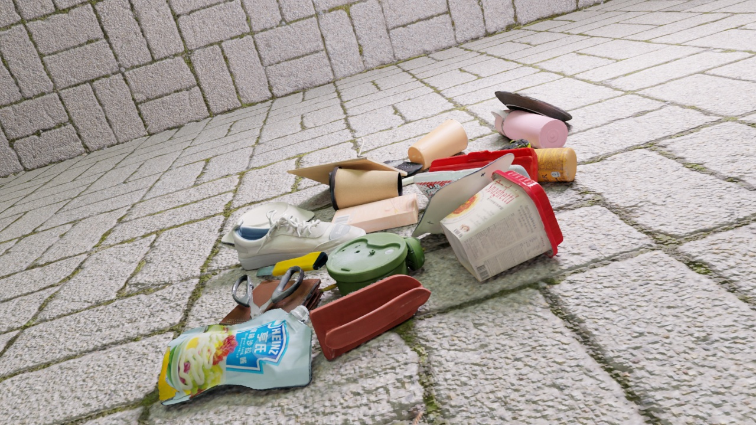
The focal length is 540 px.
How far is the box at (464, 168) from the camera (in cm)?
92.7
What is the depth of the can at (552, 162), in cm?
95.6
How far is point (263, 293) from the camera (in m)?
0.752
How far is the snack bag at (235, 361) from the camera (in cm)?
65.7
